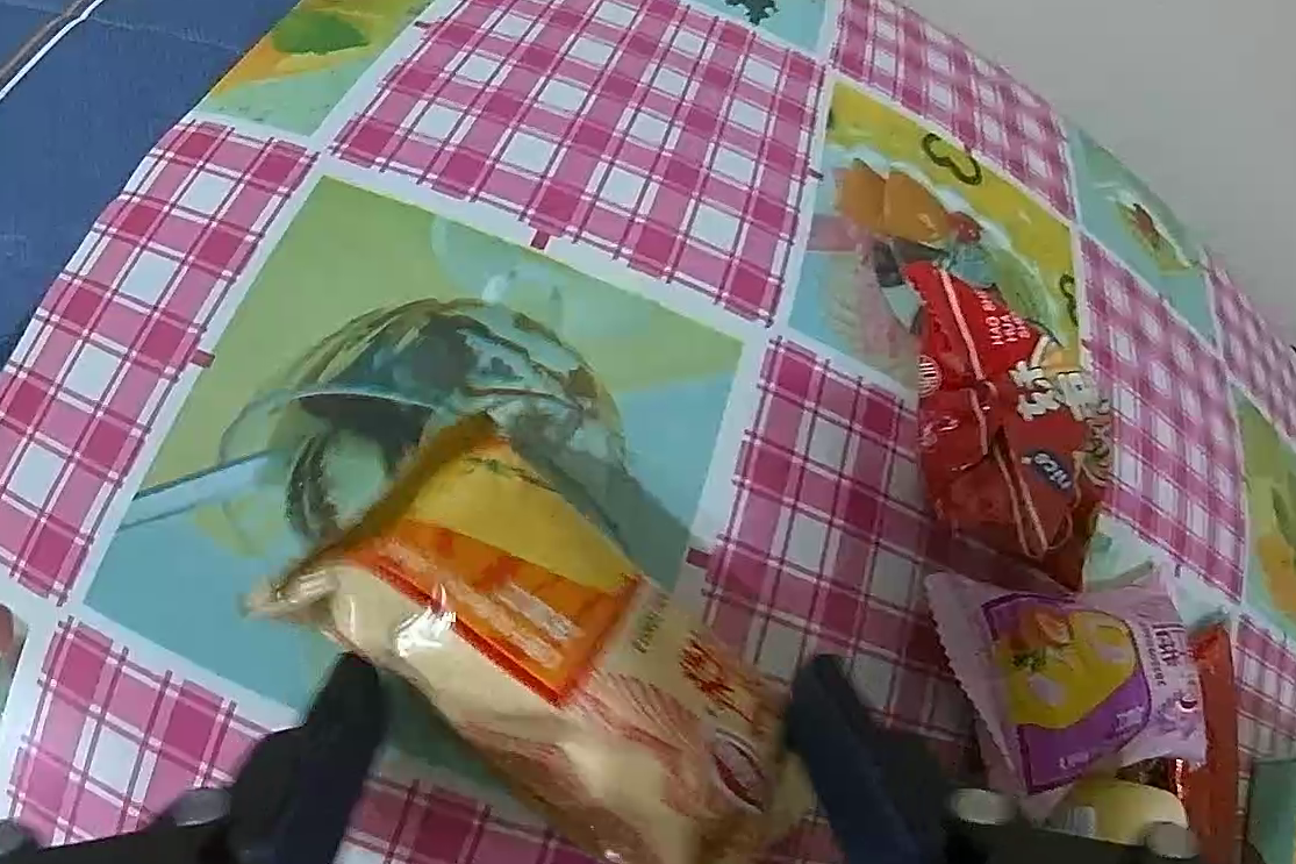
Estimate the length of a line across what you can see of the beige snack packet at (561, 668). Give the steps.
Real span ≈ 3.8 cm
Opposite edges: (483, 758), (643, 576)
Apparent span = √((643 − 483)² + (758 − 576)²) = 242 px
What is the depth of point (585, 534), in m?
0.12
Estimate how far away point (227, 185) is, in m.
0.15
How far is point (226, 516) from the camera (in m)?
0.13
